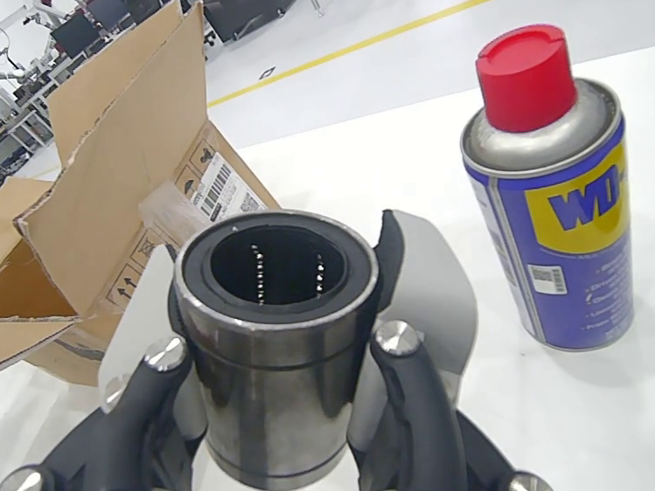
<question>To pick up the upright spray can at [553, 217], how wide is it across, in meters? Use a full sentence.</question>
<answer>For the upright spray can at [553, 217], the width is 0.064 m.</answer>
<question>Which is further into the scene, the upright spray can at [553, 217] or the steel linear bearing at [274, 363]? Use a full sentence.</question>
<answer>Between the upright spray can at [553, 217] and the steel linear bearing at [274, 363], the greater distance from the camera belongs to the upright spray can.</answer>
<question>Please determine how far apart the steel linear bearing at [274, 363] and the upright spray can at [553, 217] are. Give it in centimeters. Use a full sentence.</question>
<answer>The upright spray can at [553, 217] lies at a distance from the steel linear bearing at [274, 363] of about 15.2 cm.</answer>
